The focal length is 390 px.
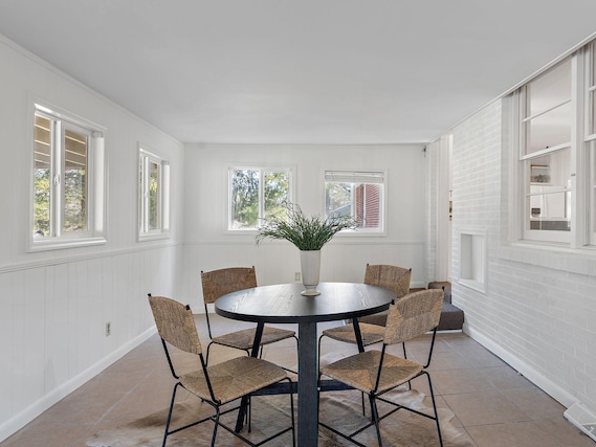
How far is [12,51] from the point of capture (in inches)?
94.9

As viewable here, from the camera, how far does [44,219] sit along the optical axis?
2890 mm

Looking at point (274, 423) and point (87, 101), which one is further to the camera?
point (87, 101)

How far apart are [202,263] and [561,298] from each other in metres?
4.28

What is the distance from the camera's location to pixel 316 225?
2466 mm

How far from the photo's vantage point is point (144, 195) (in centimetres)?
448

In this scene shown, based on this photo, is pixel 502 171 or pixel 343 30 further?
pixel 502 171

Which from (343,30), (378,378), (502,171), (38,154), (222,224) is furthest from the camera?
(222,224)

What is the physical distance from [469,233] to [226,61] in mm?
2956

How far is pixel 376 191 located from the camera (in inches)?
221

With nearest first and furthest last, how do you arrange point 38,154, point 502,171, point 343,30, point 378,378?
point 378,378 < point 343,30 < point 38,154 < point 502,171

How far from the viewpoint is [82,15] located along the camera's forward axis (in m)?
2.09

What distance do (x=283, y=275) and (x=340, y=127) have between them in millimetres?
2237

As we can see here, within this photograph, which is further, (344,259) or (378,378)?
(344,259)

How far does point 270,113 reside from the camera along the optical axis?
3931mm

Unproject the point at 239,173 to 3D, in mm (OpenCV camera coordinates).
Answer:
(-838, -721, 5622)

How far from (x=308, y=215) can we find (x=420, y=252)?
5.60ft

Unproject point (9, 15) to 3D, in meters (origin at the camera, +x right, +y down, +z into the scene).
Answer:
(-1.51, -1.09, 2.09)

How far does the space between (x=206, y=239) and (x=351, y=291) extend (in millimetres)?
3392

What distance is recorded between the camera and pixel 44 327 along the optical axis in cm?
267

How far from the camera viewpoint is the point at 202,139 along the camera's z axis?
5.27 meters

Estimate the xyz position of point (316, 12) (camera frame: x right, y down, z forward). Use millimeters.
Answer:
(98, -1089, 2006)

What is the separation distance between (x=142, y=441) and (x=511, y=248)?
3063 mm
